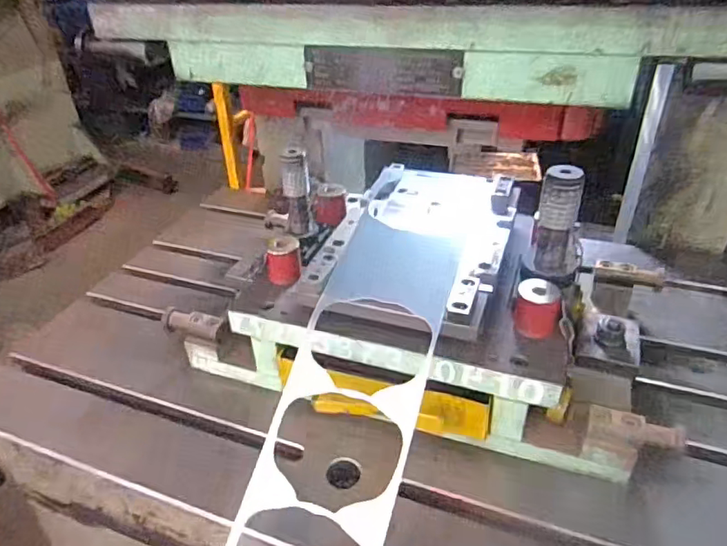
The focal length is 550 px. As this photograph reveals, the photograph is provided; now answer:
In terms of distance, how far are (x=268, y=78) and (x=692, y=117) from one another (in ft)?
2.53

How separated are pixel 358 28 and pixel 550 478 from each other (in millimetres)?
566

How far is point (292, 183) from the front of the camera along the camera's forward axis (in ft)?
2.64

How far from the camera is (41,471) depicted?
0.77m

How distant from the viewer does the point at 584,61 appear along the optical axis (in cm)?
43.9

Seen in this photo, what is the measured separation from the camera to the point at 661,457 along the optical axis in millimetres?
644

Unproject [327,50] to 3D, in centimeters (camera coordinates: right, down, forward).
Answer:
(-3.3, -20.4, 50.3)

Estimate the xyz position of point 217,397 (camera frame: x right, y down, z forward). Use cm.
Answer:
(-22.2, 19.0, 83.0)

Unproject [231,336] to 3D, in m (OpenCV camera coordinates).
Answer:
(-0.199, 0.096, 0.823)

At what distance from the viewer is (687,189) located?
1.01m

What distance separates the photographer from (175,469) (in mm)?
782

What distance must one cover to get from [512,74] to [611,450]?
45.8 cm

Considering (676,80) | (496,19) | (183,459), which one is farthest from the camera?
(676,80)

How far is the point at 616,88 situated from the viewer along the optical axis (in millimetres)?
442

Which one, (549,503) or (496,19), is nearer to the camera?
(496,19)

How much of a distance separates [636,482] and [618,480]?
19mm

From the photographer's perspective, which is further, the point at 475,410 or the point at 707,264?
the point at 707,264

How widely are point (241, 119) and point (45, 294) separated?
1.67m

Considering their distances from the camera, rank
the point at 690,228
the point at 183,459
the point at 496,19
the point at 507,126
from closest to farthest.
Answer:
the point at 496,19, the point at 507,126, the point at 183,459, the point at 690,228

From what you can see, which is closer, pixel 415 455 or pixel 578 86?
pixel 578 86

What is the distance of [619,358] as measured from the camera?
749mm

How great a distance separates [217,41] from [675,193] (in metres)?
0.87

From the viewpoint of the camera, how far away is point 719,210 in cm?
100.8
